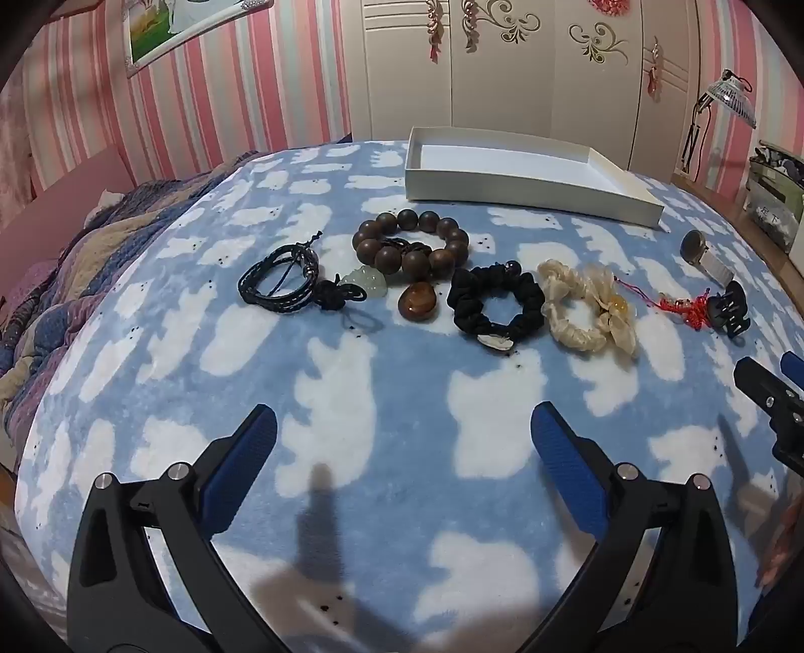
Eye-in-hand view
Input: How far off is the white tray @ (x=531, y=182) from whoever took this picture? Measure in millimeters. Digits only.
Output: 281
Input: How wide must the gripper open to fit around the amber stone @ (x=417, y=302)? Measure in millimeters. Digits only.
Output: 28
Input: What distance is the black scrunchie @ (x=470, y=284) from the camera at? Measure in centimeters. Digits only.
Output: 19.2
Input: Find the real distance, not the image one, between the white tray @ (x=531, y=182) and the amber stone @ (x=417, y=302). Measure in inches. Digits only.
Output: 8.0
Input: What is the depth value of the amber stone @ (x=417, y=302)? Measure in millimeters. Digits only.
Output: 192
